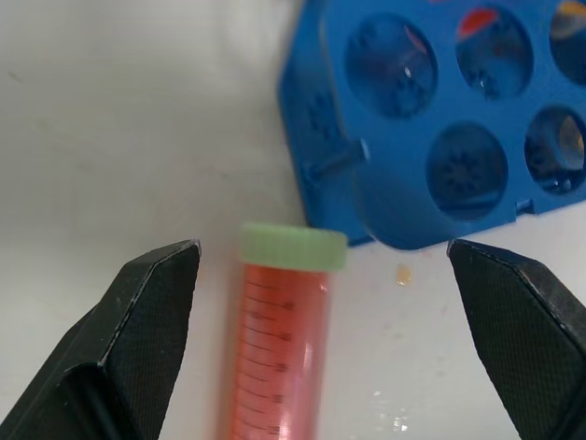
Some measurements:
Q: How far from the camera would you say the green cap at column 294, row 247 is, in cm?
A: 11.5 cm
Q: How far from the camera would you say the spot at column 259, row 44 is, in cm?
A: 13.8 cm
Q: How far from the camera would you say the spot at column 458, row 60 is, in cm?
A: 11.5 cm
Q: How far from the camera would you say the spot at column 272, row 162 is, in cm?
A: 13.8 cm
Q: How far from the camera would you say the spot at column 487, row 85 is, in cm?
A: 11.7 cm
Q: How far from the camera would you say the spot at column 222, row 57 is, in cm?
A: 13.4 cm
